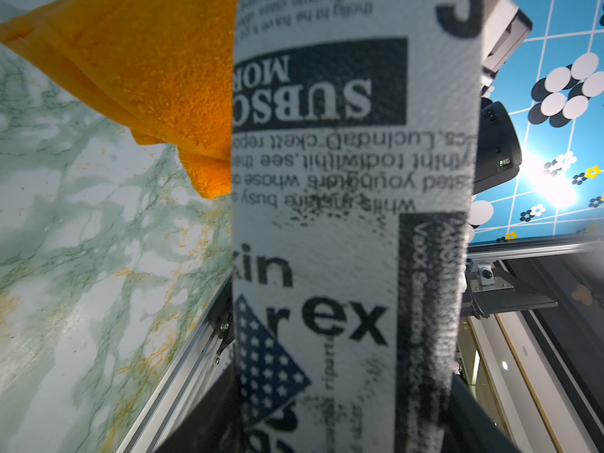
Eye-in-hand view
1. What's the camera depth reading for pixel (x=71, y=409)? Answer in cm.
about 28.7cm
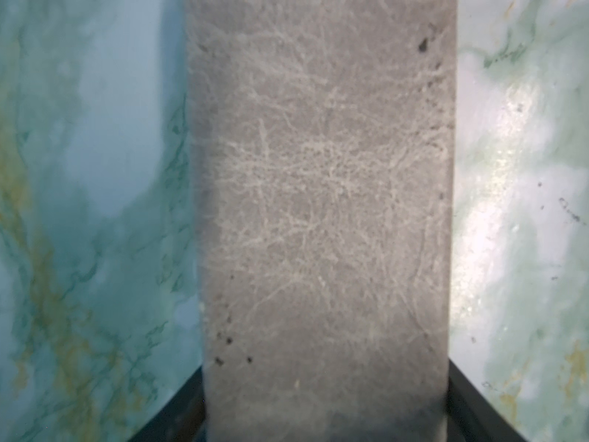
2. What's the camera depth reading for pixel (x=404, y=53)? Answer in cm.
about 5.1cm
